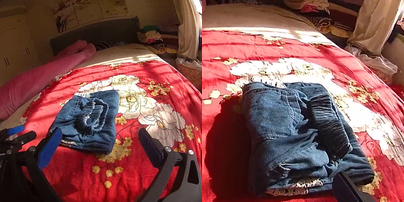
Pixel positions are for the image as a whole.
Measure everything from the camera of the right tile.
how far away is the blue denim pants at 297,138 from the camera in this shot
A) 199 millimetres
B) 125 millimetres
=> A
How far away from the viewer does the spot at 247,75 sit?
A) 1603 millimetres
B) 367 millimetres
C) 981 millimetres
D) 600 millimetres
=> B
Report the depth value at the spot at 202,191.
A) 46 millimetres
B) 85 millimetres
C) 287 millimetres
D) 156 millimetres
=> D
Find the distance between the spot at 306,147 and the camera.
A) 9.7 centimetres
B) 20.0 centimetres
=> B
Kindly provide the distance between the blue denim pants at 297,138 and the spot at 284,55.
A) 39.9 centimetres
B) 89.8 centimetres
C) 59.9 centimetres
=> A
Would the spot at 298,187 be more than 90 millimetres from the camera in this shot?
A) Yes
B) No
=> A
